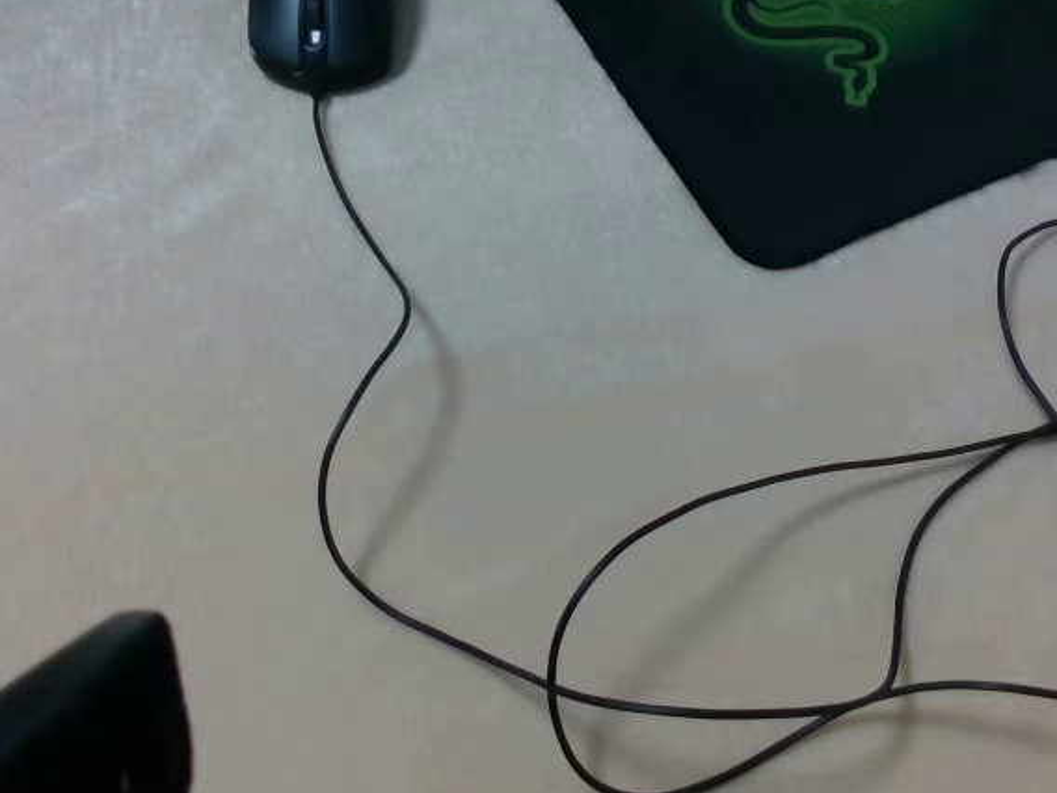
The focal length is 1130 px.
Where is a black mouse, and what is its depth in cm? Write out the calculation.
Pixel: (321, 4)
Endpoints: (248, 22), (391, 22)
Size in pixels = 391 - 248 = 143 px
Actual size ≈ 5.7 cm
Depth = focal length · actual size / size in pixels = 1130 · 5.7 / 143 = 45.0 cm
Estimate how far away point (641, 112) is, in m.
0.458
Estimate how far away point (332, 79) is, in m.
0.459
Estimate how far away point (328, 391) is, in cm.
39.2
